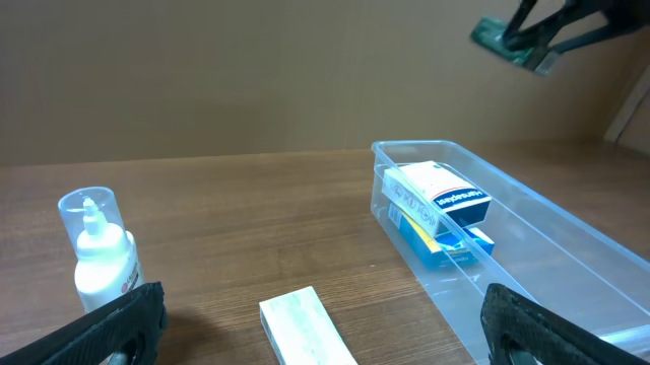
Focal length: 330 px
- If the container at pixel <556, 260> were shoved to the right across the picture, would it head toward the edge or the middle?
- The edge.
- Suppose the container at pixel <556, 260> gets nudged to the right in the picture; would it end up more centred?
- No.
